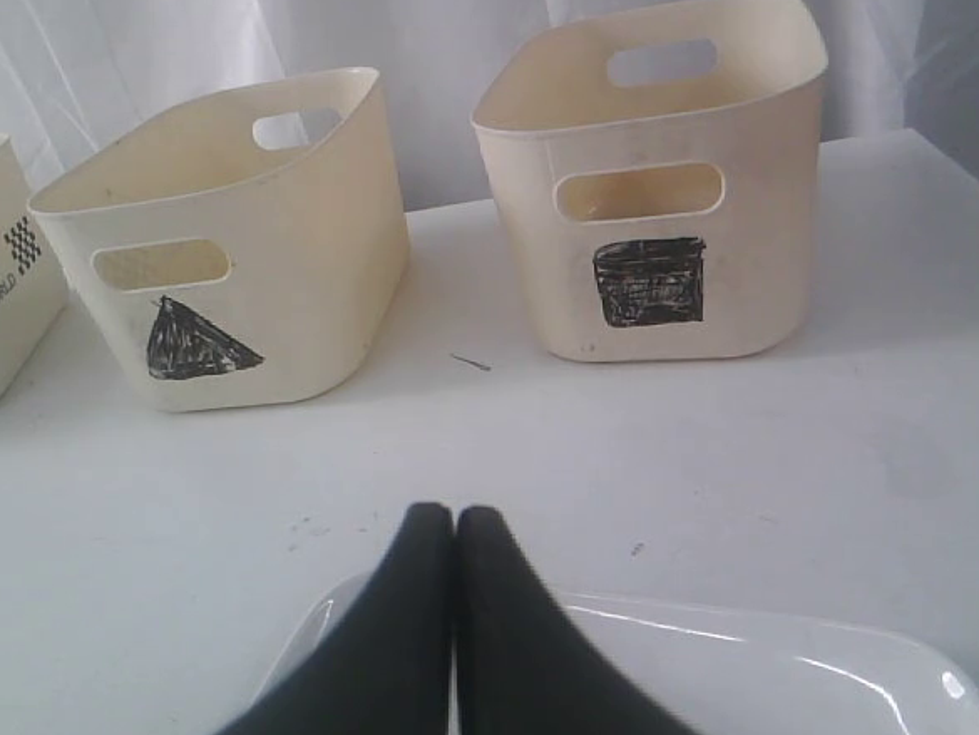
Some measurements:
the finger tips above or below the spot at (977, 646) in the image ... above
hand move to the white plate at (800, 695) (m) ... right: 0.131, down: 0.156 and forward: 0.140
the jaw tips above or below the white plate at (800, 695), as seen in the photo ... above
